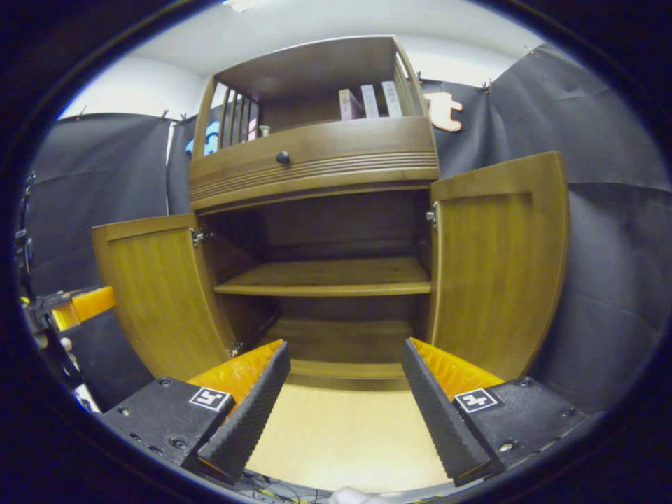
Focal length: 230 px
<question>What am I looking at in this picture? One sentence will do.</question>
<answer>A wide-angle view shows a gripper's two jaws in front of a brown wooden cabinet with open doors, with a few upright book-like items on its upper shelf and dark curtains around it.</answer>
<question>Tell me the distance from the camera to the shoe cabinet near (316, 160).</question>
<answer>Approximately 39.2 centimetres.</answer>
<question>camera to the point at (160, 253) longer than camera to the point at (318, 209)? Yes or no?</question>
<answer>No.</answer>
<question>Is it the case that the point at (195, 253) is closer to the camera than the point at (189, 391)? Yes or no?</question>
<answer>No.</answer>
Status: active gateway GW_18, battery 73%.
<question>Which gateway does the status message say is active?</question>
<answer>The active gateway is GW_18.</answer>
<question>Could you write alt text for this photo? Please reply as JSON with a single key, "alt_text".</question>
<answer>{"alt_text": "Fisheye view of a wooden cabinet with both doors open and empty shelves inside, with black and orange gripper jaws in the foreground."}</answer>
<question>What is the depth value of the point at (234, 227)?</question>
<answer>Approximately 62.9 centimetres.</answer>
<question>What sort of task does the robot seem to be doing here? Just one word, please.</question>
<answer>Manipulation</answer>
